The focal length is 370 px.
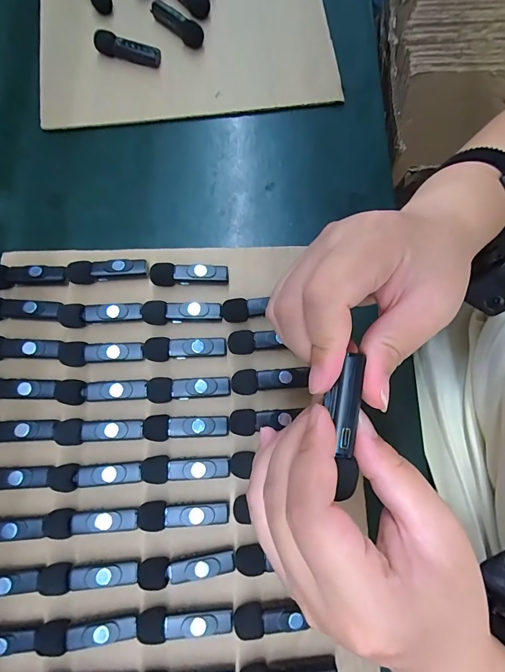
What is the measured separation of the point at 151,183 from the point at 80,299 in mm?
124

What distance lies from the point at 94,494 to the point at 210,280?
0.188m

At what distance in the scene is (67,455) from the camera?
11.12 inches

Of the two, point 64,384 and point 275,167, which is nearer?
point 64,384

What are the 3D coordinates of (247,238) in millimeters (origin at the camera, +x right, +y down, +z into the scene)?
(-4, -89, 334)

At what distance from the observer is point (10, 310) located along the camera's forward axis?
0.297 m

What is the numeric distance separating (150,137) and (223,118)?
7.4 centimetres

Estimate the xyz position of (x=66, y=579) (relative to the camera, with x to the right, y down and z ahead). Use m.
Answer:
(-0.127, 0.167, 0.253)

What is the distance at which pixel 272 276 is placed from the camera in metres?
0.322

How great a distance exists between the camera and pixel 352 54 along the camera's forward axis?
37.9 centimetres

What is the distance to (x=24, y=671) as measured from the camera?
25.3 cm

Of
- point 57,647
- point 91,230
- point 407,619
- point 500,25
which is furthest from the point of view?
point 500,25

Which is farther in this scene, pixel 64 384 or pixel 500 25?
pixel 500 25

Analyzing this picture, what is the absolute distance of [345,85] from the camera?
0.369 meters

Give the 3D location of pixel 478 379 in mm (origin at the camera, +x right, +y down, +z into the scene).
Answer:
(184, 36, 298)

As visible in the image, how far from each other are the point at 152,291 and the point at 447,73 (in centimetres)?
53.6

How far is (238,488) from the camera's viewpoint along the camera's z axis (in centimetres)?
27.6

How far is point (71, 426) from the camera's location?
0.280m

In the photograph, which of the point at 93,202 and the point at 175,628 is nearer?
the point at 175,628

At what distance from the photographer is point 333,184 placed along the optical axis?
1.138ft

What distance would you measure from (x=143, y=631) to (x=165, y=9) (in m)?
0.542

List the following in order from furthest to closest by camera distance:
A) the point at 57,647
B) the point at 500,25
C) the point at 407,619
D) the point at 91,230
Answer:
the point at 500,25 → the point at 91,230 → the point at 57,647 → the point at 407,619

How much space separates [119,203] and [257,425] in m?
0.232
